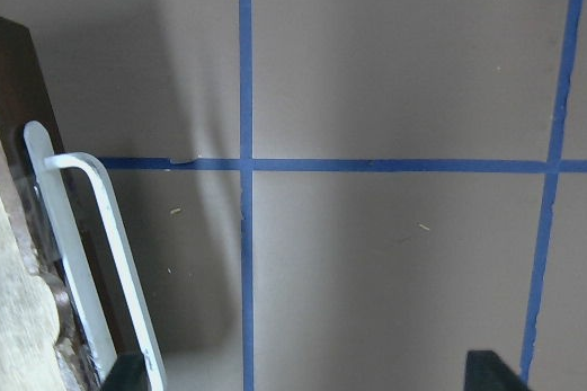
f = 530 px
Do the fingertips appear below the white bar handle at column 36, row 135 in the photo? Yes.
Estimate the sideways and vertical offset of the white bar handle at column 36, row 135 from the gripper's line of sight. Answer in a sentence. Aiming the tool tip at the white bar handle at column 36, row 135 without moving forward requires 14.1 centimetres to the left and 6.5 centimetres up.
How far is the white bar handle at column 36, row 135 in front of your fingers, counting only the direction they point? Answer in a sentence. Projected onto the approach axis, the distance from the fingertips to the white bar handle at column 36, row 135 comes to 14.3 centimetres.
